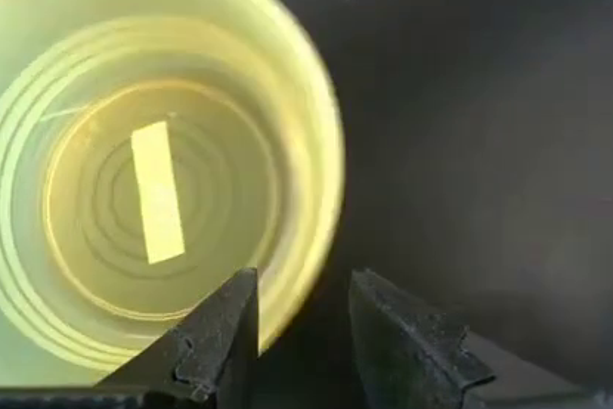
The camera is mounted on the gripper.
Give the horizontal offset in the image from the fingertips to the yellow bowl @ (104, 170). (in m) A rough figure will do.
left 0.06
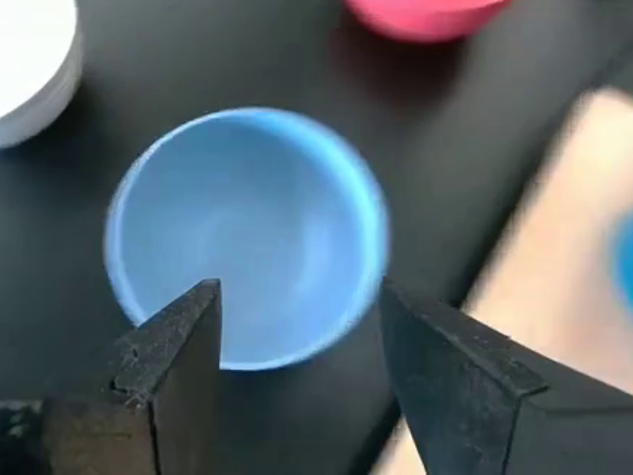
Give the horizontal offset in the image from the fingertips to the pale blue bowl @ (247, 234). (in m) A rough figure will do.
left 0.02
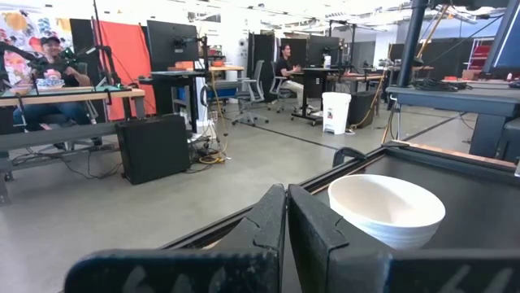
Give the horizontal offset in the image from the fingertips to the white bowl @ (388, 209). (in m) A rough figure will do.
right 0.19
